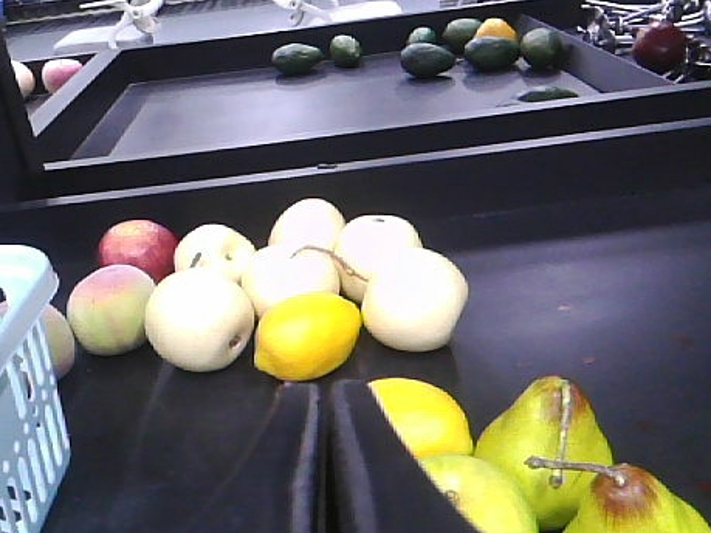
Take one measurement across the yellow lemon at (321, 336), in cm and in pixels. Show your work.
True size ≈ 8.2 cm
Edge pixels: (256, 336), (360, 336)
Size in the image = 360 - 256 = 104 px
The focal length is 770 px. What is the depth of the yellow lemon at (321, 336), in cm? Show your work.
Distance = focal length × true size / size in the image = 770 × 8.2 / 104 = 60.7 cm
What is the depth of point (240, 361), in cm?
63.7
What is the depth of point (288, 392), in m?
0.11
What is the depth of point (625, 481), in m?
0.35
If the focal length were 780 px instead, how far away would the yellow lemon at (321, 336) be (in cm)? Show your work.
Distance = focal length × true size / size in the image = 780 × 8.2 / 104 = 61.5 cm
